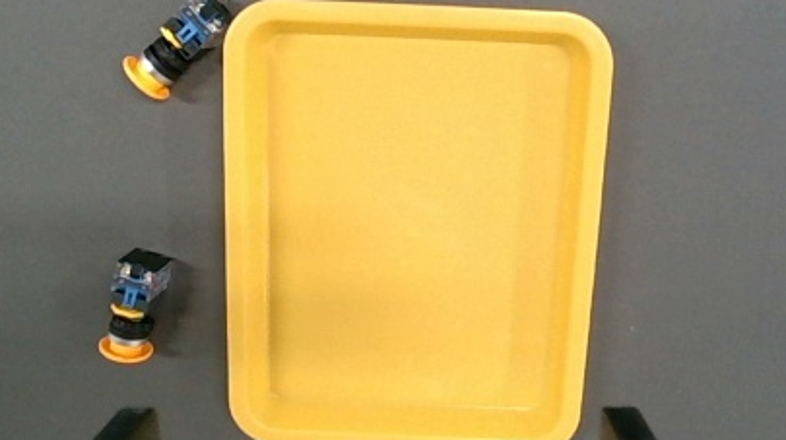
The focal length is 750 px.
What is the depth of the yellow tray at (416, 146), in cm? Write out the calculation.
True size: about 26.3 cm
Edge pixels: (227, 220), (594, 237)
Size in pixels = sqrt((594 - 227)^2 + (237 - 220)^2) = 367 px
Distance from the camera = focal length * true size / size in pixels = 750 * 26.3 / 367 = 53.7 cm
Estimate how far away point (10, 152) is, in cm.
56.2
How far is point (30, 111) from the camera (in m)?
0.555
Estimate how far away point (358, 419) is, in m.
0.584
